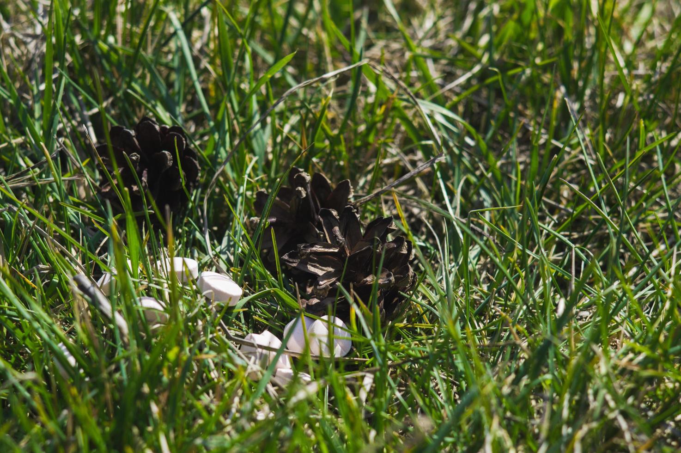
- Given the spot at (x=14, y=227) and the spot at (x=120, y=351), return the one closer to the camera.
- the spot at (x=120, y=351)
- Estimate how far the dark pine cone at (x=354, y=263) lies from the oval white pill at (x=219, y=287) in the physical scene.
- about 3.9 centimetres
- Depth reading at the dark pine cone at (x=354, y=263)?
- about 24.7 centimetres
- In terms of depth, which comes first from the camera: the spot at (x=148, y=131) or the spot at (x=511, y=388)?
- the spot at (x=511, y=388)
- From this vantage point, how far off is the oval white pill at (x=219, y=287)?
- about 23.8 centimetres
